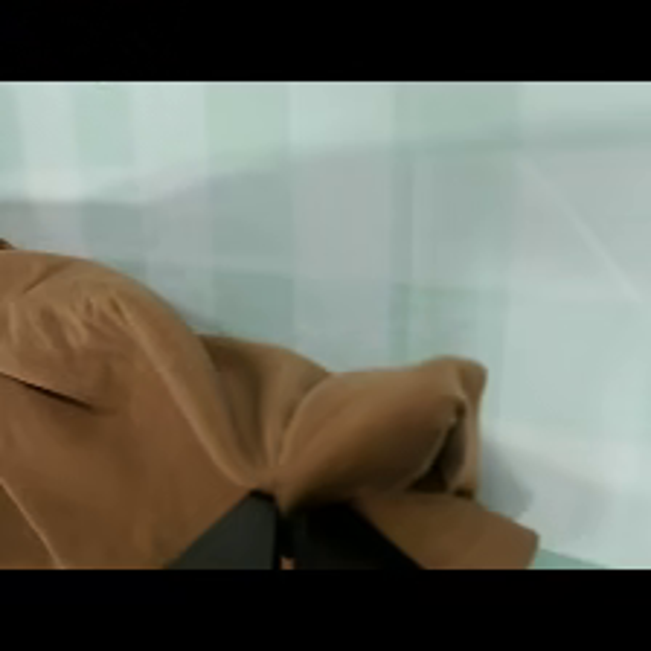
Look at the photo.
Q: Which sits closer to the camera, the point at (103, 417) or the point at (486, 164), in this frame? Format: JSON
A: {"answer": "point at (486, 164)"}
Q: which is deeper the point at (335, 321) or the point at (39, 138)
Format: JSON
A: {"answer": "point at (39, 138)"}
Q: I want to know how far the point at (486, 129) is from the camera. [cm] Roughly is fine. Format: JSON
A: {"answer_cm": 19}
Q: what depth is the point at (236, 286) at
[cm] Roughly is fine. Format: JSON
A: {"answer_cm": 26}
